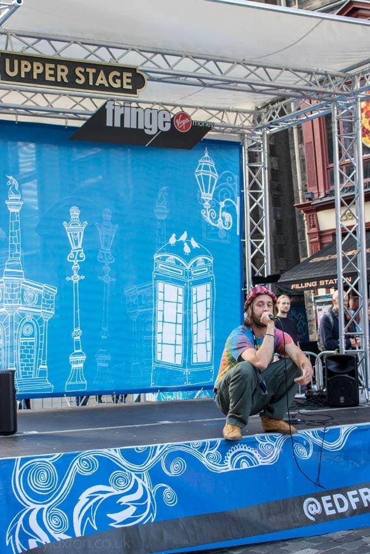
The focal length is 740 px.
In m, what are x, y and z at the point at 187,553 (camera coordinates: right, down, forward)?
(0.01, 1.83, 4.91)

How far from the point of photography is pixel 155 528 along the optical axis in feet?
15.5

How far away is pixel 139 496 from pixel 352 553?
4.62 ft

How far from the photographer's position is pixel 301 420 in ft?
21.0

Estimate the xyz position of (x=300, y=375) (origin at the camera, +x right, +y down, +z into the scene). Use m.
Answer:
(0.84, 0.72, 5.43)

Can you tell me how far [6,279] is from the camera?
8.63m

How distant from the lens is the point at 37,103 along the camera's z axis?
368 inches

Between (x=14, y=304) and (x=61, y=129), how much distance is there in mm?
2230

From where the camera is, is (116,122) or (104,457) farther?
(116,122)

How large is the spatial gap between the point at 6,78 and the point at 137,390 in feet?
13.2

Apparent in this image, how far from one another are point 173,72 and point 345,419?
4335mm

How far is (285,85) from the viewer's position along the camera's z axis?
8891 mm

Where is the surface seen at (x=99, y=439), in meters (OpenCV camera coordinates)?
(-0.64, 1.22, 5.57)

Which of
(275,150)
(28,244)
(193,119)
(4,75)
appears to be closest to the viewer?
(4,75)

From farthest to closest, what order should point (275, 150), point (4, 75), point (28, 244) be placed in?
point (275, 150)
point (28, 244)
point (4, 75)

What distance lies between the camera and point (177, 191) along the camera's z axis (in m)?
9.68

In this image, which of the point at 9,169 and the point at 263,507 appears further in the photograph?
the point at 9,169

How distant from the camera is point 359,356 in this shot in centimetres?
943

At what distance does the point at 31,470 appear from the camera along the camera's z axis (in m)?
4.41

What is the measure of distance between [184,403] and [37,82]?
4.09 m

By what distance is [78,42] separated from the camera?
313 inches

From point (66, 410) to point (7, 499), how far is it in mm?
3985

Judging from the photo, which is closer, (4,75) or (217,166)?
(4,75)
